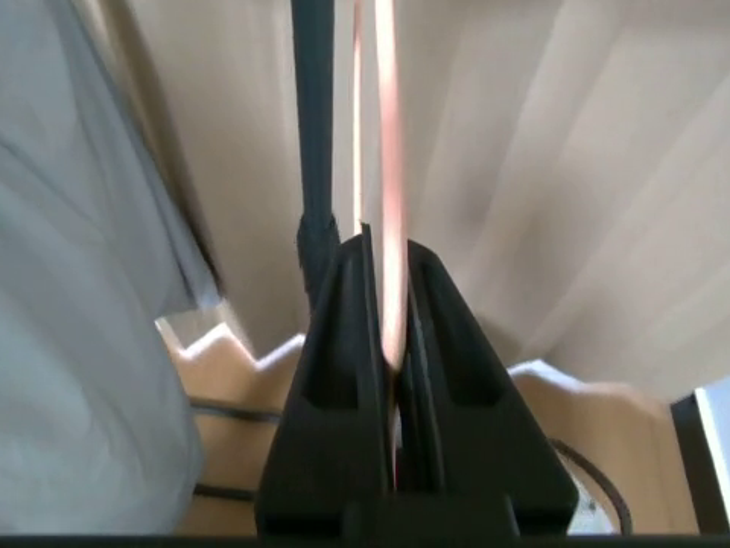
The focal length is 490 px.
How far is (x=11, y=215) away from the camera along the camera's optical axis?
12.58 inches

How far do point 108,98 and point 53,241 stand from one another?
151mm

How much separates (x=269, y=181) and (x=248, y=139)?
0.267 feet

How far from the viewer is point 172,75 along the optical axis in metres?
0.489

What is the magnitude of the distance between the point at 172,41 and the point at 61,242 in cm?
22.2

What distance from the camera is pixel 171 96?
20.08 inches

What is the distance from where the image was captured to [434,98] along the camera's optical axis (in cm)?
55.5

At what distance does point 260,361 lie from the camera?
3.678ft

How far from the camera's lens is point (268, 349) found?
113.2cm

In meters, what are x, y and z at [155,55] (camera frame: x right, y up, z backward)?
(-0.202, 0.211, -0.466)

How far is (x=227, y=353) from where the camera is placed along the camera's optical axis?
3.672ft

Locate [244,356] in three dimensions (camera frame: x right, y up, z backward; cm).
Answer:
(-27.7, -19.0, -112.0)

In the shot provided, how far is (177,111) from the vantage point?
526mm

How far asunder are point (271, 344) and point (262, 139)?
25.61 inches

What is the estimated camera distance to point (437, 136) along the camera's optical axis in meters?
0.611

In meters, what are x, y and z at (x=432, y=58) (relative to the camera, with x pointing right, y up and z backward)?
(0.069, 0.220, -0.506)
